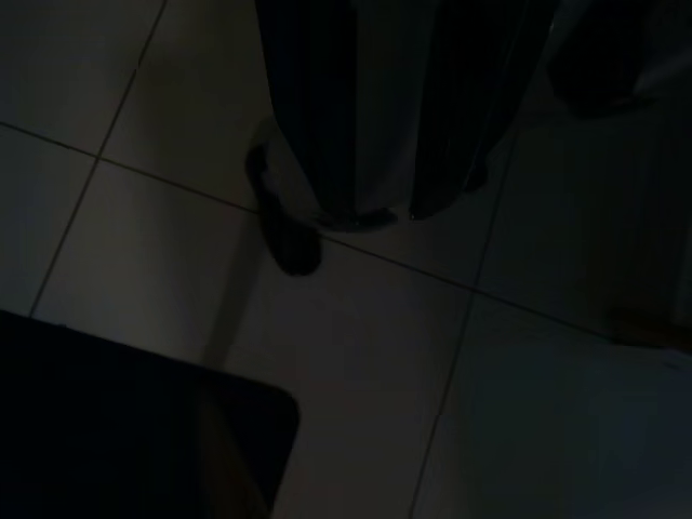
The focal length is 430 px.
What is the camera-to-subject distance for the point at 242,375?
24.59 inches

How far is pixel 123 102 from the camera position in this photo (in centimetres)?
60.9

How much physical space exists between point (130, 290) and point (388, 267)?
378 millimetres

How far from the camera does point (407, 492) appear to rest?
667 mm

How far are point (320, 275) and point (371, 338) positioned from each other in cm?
12.6

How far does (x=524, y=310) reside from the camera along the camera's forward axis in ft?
2.348

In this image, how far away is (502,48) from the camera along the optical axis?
6.2 centimetres

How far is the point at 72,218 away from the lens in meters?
0.582

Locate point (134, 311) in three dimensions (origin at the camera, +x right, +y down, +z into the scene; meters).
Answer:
(-0.297, 0.064, 0.598)

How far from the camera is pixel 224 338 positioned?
0.622 meters

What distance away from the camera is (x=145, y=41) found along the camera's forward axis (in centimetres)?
61.4

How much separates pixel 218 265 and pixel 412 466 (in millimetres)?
431

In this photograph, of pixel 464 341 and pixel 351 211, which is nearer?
pixel 351 211

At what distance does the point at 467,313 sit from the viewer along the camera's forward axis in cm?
69.1

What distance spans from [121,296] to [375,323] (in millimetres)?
369

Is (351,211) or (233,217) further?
(233,217)

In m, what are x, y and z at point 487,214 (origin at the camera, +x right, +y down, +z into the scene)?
(0.230, -0.085, 0.701)

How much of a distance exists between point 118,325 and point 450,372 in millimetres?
500

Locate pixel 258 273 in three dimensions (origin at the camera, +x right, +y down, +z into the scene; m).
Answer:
(-0.129, 0.010, 0.634)

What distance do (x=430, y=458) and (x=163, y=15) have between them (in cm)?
78.4
